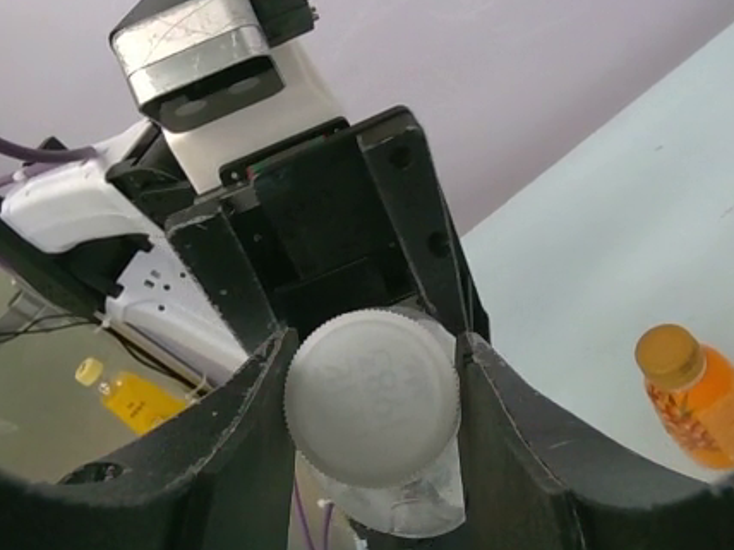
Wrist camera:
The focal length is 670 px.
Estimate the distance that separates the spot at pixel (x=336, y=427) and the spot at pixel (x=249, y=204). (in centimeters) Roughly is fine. 13
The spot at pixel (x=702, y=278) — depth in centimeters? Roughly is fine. 59
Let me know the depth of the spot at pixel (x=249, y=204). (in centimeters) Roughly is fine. 23
